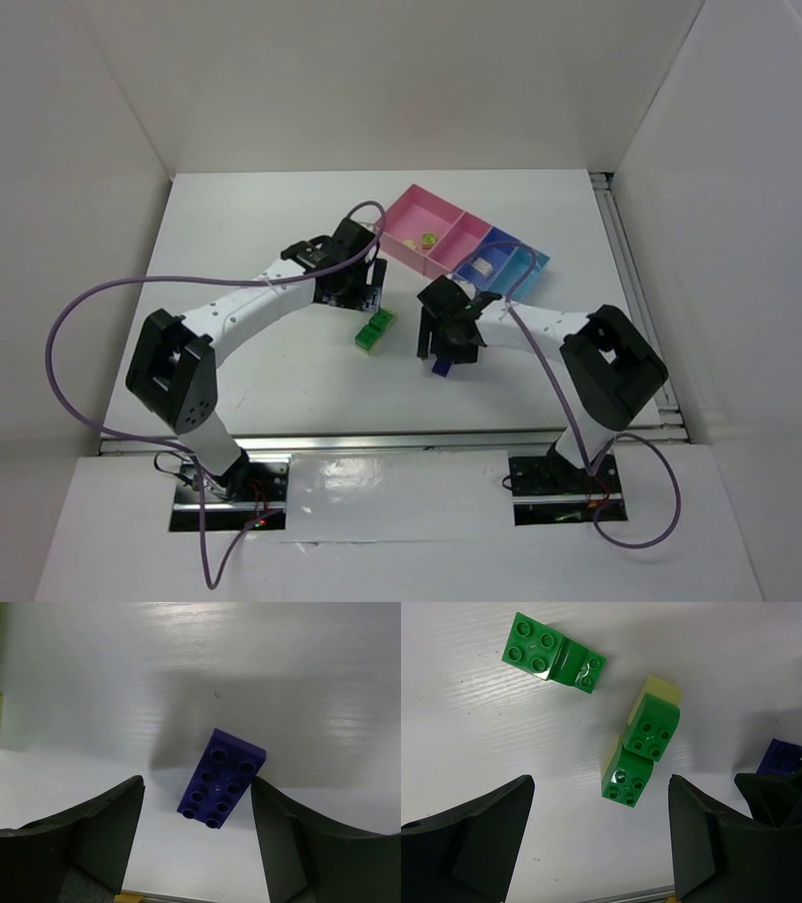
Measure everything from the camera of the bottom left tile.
Operator: From the wrist camera view, is the purple lego @ (222, 780) on the gripper's left side? Return a boolean.
Robot: false
Operator: What distance is the purple lego @ (222, 780) from the camera at, in millimeters?
Robot: 137 mm
